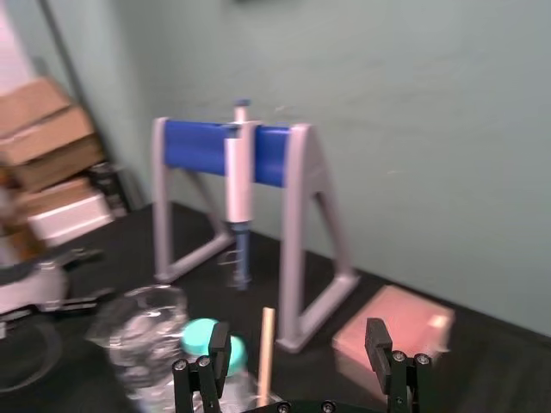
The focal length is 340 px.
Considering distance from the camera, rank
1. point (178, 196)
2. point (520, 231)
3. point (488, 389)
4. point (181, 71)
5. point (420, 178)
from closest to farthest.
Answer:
point (488, 389) → point (520, 231) → point (420, 178) → point (181, 71) → point (178, 196)

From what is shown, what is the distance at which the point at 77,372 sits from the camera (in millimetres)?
447

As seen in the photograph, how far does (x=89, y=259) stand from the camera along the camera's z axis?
49.4 cm

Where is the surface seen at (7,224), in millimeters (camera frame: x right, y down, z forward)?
(-1730, 77, 2139)

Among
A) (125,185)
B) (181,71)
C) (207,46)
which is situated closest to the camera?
(207,46)

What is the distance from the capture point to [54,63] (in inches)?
74.22

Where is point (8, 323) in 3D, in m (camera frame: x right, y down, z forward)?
(-0.340, 0.139, 0.421)

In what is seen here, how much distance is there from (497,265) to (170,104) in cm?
114.4

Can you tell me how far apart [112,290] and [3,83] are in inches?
97.58

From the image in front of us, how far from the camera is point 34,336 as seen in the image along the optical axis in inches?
20.63

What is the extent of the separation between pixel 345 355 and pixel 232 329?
0.585 ft

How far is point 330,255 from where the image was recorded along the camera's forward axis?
0.991 meters

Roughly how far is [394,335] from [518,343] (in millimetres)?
158

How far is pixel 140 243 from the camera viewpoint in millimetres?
757

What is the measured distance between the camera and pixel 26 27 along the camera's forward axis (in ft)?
6.354

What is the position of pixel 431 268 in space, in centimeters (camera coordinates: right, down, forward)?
(35.8, 13.3, 79.0)

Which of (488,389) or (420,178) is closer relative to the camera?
(488,389)

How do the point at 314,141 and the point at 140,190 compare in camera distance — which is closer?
the point at 314,141

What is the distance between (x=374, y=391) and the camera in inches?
14.36

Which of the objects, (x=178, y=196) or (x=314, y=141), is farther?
(x=178, y=196)

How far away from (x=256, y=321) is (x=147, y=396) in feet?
0.578

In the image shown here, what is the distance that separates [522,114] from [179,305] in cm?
59.8

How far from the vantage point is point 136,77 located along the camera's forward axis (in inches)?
52.77
